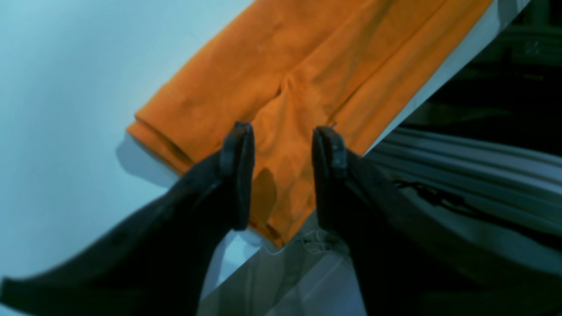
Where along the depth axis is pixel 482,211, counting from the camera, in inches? Looks like 13.8 inches.
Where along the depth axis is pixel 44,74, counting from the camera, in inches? Looks like 4.2 inches.
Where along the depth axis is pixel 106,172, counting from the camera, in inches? Looks like 5.1 inches.
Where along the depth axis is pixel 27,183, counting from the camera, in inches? Looks like 4.5 inches.
